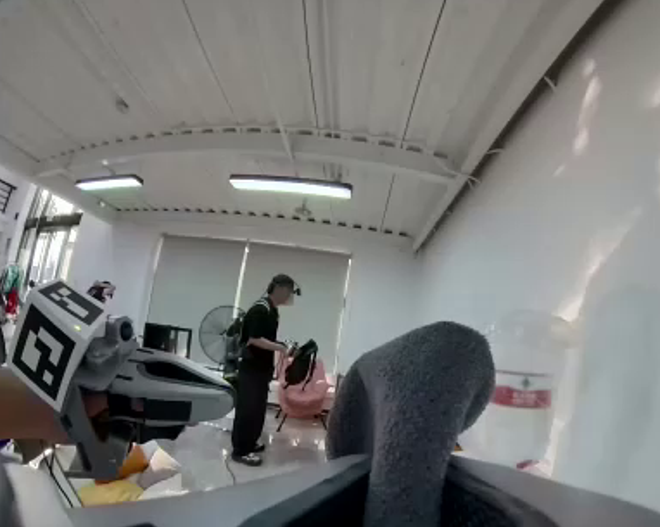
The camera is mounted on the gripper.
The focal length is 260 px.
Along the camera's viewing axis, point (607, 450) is 0.4 m out.
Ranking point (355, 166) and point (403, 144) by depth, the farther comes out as point (355, 166).
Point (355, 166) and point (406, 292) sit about 2.1 m from each other.
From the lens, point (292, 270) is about 4.4 m away.
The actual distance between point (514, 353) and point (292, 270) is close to 4.0 m.
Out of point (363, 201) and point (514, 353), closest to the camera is point (514, 353).
